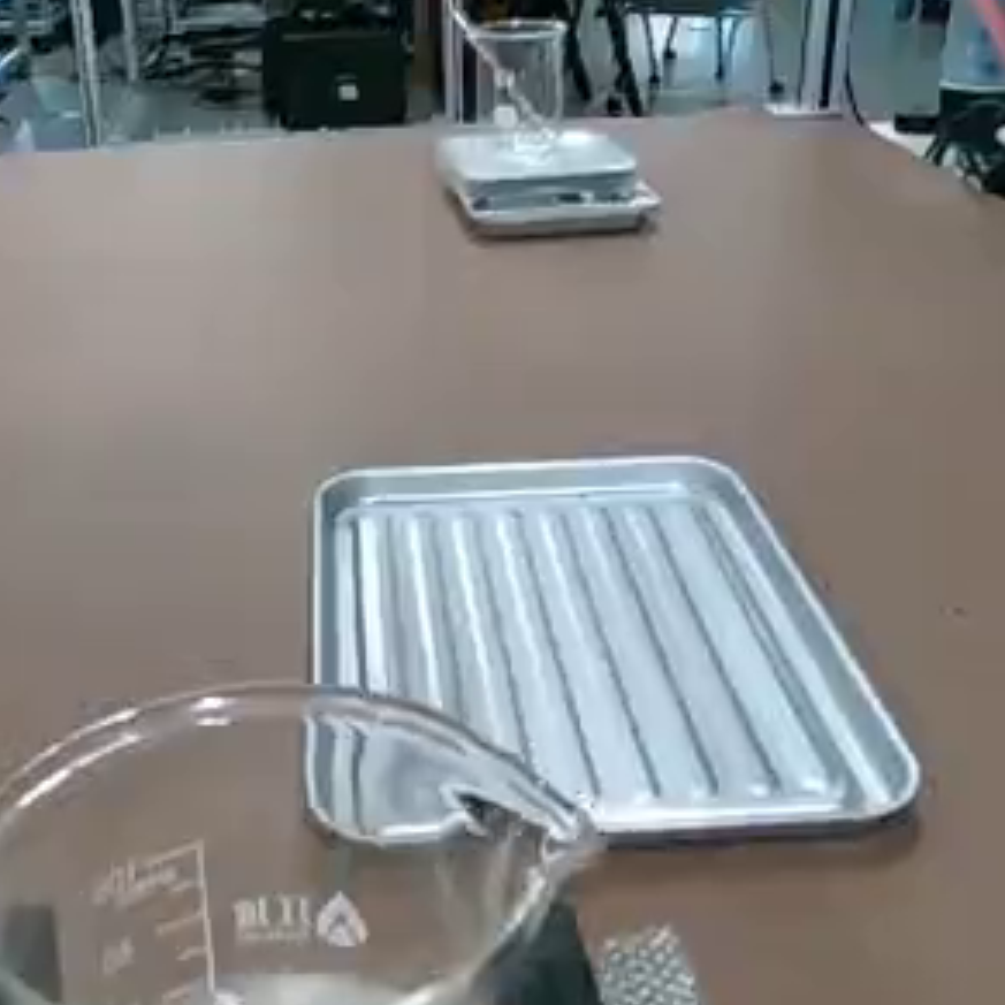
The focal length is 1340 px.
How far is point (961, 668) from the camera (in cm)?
50.3
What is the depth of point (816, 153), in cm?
121.4
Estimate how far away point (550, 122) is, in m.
1.118
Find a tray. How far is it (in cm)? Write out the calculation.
Pixel: (613, 616)
Edges: (315, 659), (840, 642)
Span in the image = √((840 - 315)² + (659 - 642)²) = 525 px
Actual span ≈ 19.6 cm
Distance = focal length · actual span / span in the image = 1340 · 19.6 / 525 = 50.0 cm
